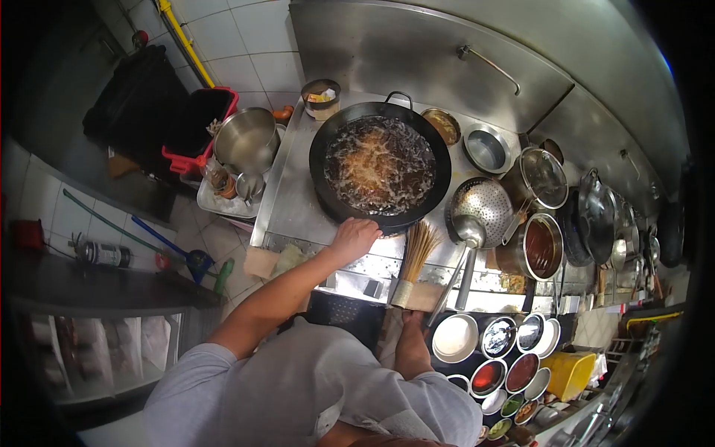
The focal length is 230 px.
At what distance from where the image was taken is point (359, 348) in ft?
1.330

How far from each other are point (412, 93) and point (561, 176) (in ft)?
2.720

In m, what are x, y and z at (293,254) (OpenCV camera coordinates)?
(-0.171, 0.132, 0.706)

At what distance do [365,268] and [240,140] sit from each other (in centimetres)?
73.6

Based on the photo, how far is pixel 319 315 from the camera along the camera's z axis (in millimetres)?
1309

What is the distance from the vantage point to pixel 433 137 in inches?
27.62

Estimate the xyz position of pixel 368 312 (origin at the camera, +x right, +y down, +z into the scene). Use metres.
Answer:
(0.131, 0.637, 1.354)

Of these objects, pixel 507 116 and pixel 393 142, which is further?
pixel 507 116

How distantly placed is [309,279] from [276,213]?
1.410ft

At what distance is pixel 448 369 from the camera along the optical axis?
0.591 m

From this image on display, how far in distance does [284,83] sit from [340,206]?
32.50 inches

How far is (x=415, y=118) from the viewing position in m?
0.727

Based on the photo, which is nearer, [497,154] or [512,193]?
[512,193]

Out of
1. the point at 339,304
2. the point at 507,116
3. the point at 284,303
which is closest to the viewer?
the point at 284,303

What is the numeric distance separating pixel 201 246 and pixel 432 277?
1545 mm

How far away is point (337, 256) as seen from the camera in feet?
1.601

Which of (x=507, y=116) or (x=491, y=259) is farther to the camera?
(x=507, y=116)

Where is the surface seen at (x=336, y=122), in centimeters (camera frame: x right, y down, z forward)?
(-3.7, -28.0, 67.8)

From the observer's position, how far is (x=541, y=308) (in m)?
0.651

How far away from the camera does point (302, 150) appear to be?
0.888 meters

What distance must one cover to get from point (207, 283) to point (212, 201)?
81.3cm

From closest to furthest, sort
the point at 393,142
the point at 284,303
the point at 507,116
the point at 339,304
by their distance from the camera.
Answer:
the point at 284,303 < the point at 393,142 < the point at 507,116 < the point at 339,304

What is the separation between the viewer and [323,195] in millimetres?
663
